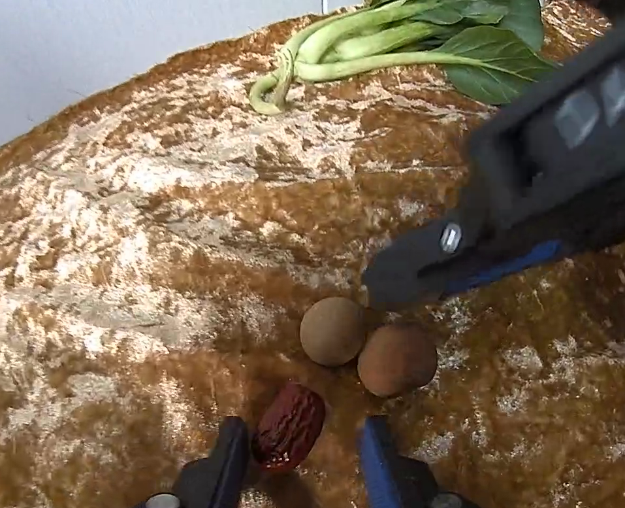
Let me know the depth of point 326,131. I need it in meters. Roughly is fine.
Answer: 0.20 meters
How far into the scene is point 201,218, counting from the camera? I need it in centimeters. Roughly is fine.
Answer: 17 centimeters
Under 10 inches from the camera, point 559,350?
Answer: yes
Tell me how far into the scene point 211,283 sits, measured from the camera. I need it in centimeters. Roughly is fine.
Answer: 15 centimeters
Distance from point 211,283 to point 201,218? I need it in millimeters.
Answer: 35 millimeters
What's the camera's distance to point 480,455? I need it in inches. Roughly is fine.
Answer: 4 inches
